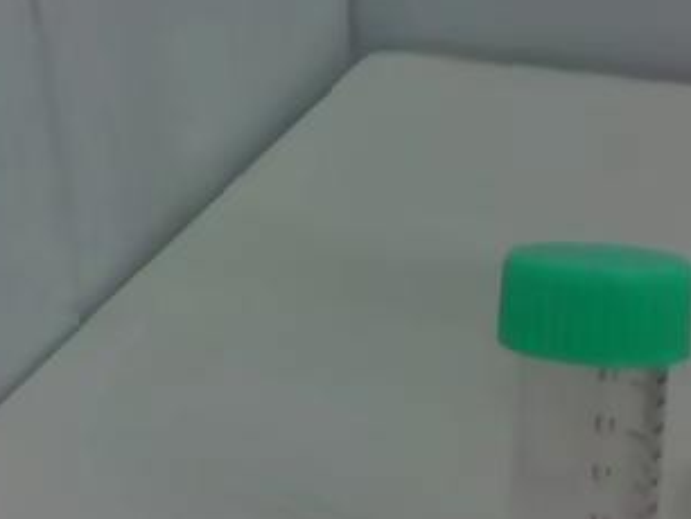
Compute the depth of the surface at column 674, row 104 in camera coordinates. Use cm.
87.9 cm
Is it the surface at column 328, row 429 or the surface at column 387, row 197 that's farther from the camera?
The surface at column 387, row 197
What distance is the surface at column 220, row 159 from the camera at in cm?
79.2 cm
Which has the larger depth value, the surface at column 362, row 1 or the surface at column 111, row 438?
The surface at column 362, row 1
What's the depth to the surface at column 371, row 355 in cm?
64.1 cm
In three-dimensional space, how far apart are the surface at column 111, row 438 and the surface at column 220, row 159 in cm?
24.9 cm
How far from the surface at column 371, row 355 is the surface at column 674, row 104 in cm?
33.4 cm
